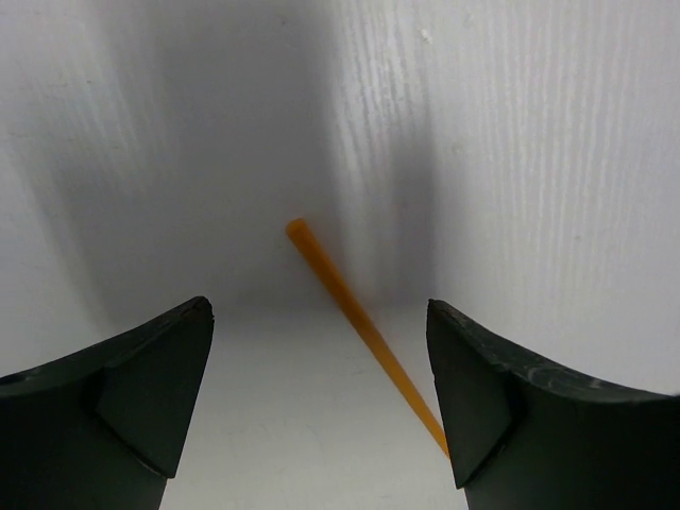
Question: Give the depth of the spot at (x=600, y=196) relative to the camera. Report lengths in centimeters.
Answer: 15.0 centimeters

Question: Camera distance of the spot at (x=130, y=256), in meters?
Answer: 0.149 meters

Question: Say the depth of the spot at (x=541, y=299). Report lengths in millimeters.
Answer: 166 millimeters

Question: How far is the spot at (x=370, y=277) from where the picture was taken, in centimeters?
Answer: 15.8 centimeters

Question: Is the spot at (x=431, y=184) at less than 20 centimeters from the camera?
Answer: Yes

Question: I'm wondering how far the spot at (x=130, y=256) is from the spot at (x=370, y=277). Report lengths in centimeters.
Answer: 8.7 centimeters

